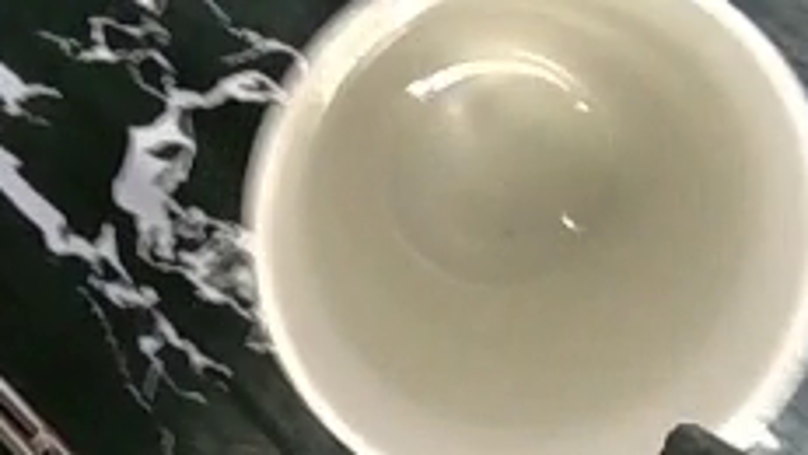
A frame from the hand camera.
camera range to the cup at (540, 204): 287 millimetres
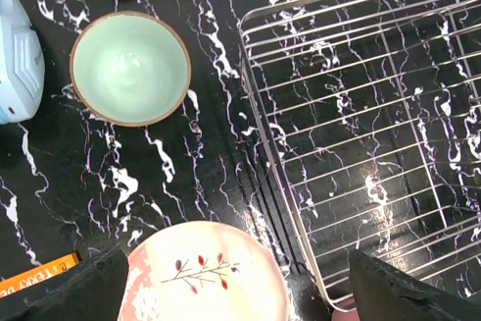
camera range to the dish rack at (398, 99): 514 millimetres
